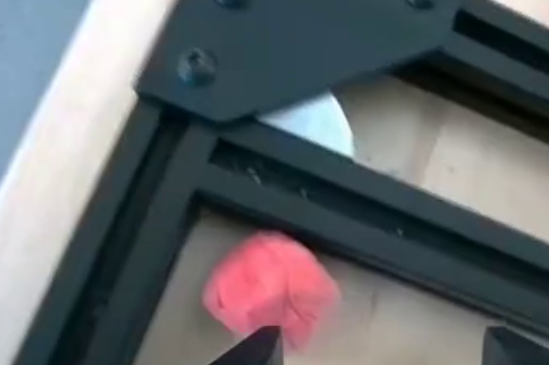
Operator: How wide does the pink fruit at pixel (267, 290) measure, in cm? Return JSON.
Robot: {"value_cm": 2.7}
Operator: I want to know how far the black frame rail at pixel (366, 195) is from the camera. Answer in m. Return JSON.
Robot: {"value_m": 0.125}
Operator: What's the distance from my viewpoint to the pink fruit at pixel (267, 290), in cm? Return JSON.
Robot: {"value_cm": 11.6}
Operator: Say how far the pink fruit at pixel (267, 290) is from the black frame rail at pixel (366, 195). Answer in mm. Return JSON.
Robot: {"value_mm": 32}
